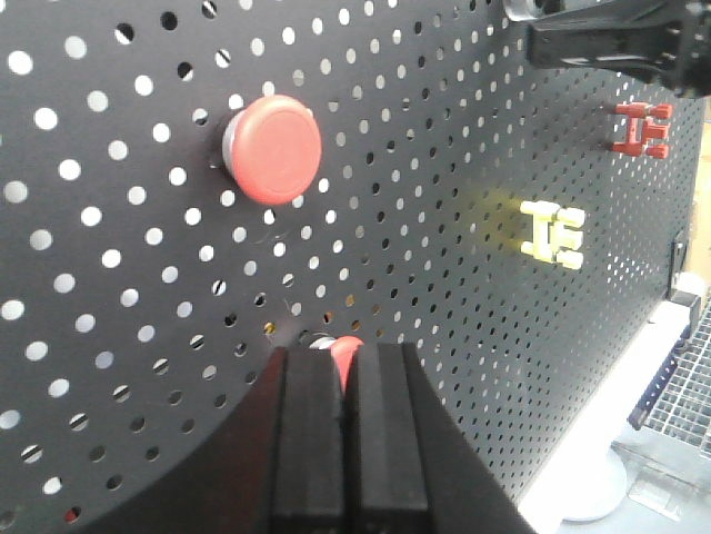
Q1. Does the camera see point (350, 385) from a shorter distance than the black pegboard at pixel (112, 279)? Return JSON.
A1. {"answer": true}

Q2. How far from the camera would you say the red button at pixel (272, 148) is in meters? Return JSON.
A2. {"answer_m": 0.198}

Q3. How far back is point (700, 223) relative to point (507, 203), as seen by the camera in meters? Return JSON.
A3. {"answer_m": 0.376}

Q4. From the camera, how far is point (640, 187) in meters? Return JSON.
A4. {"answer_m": 0.557}

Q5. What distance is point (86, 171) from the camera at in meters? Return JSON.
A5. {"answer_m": 0.177}

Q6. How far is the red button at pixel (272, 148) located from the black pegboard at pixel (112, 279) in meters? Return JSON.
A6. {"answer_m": 0.072}

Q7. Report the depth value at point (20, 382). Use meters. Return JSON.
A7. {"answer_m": 0.177}

